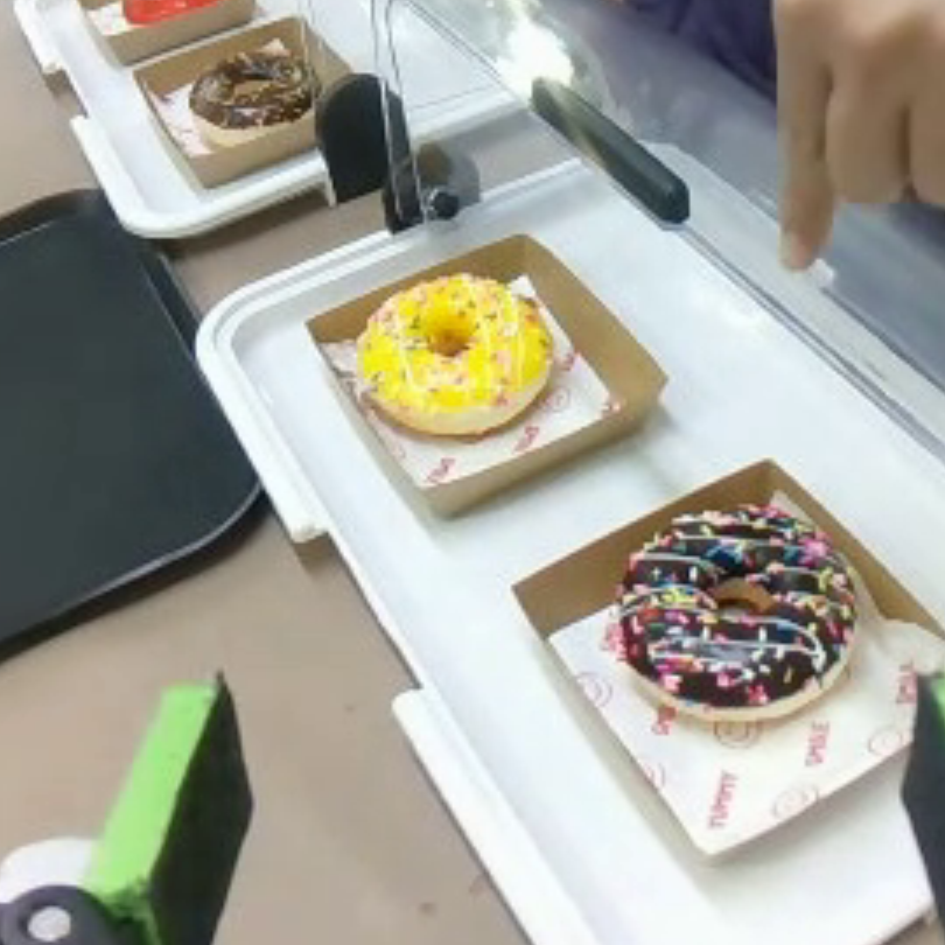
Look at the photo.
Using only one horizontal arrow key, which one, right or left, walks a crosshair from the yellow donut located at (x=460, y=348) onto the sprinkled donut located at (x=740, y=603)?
right

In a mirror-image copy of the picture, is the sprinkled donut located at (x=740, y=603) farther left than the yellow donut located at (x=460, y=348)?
yes

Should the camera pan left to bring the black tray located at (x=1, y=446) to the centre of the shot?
yes

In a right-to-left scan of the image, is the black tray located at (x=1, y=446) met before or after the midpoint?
after

